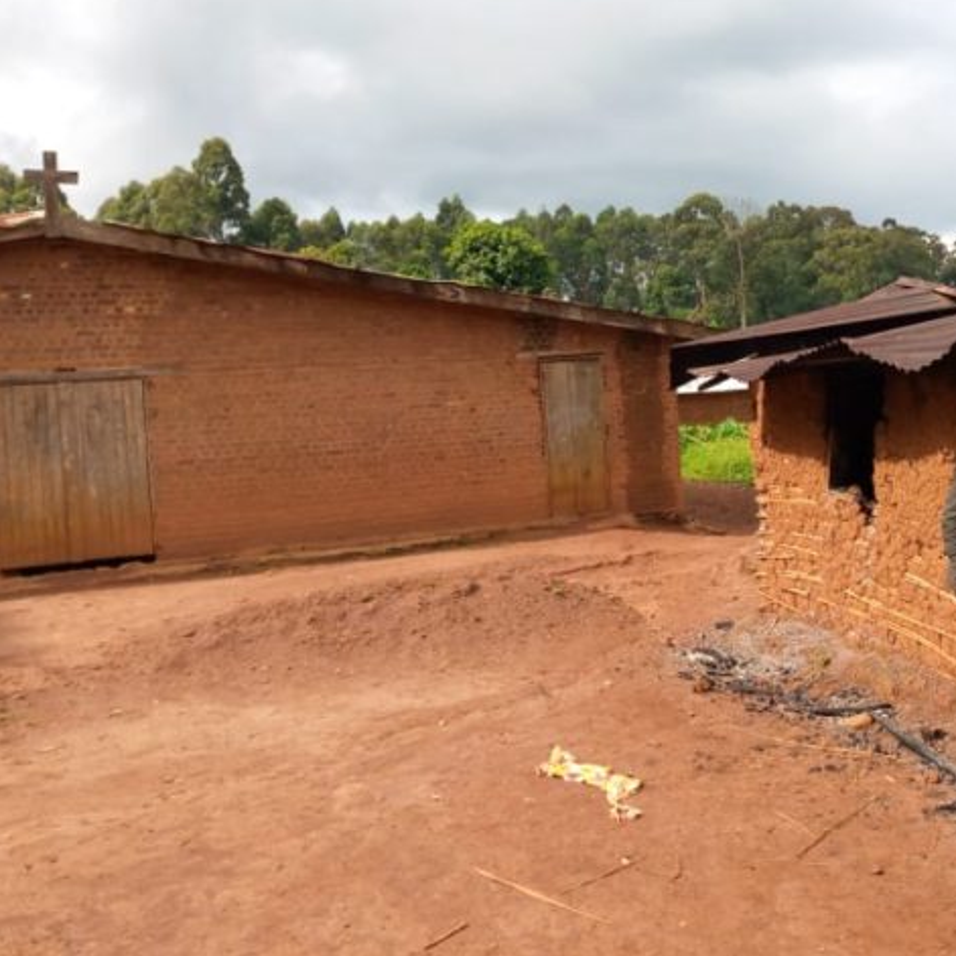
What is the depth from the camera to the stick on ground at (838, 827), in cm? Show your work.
Edges: (796, 857), (871, 801)
True span across the line of sight ≈ 40.4 cm
Span in pixels = √((871 - 796)² + (857 - 801)²) = 94 px
Focal length ≈ 1060 px
Distance from the camera = focal length × true span / span in pixels = 1060 × 40.4 / 94 = 455.6 cm
